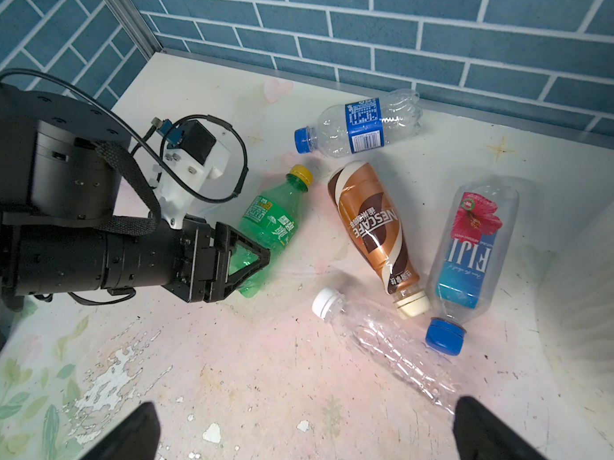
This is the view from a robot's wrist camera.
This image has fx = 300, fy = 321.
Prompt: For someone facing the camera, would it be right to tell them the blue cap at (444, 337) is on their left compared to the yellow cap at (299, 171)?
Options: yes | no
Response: yes

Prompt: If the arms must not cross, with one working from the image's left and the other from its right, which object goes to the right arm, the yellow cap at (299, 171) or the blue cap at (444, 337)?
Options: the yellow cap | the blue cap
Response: the blue cap

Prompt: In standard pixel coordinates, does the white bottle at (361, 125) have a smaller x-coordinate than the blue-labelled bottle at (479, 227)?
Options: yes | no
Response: yes

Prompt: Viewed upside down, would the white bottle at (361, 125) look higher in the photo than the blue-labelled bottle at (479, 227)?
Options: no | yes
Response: no

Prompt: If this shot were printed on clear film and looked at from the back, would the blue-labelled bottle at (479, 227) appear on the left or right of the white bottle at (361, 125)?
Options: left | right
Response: left

